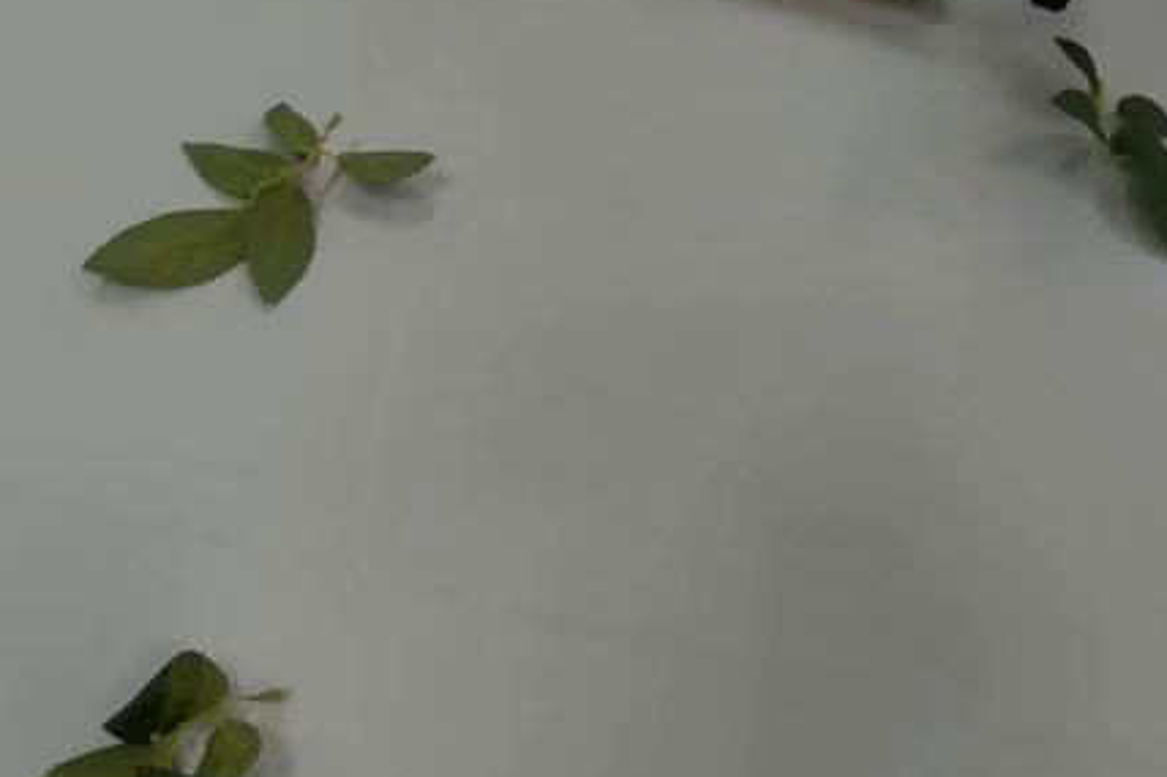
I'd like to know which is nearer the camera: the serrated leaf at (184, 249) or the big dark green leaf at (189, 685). The big dark green leaf
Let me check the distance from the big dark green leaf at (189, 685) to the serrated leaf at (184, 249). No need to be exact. 21 centimeters
